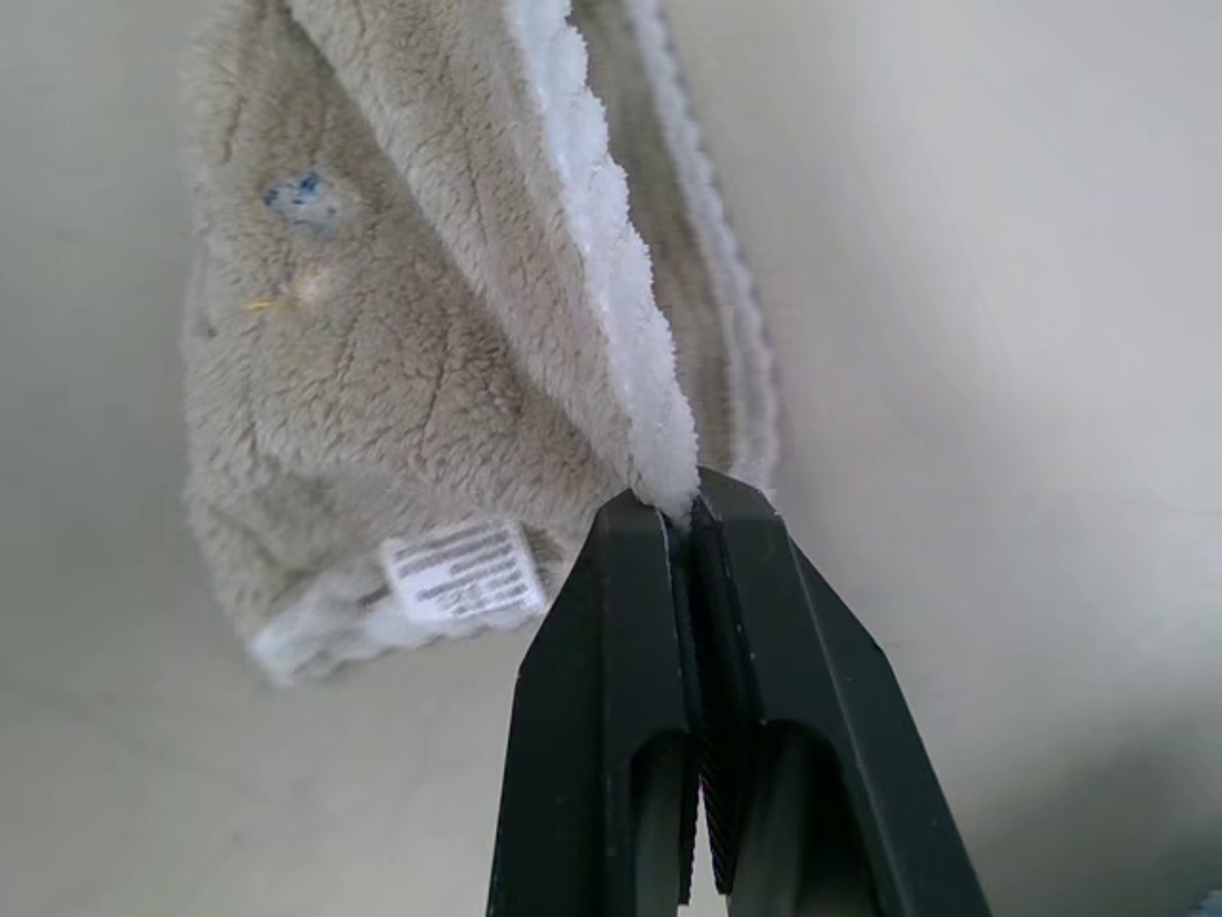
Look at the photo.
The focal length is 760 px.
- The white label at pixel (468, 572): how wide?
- 2.3 cm
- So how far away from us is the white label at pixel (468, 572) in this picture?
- 11.9 cm
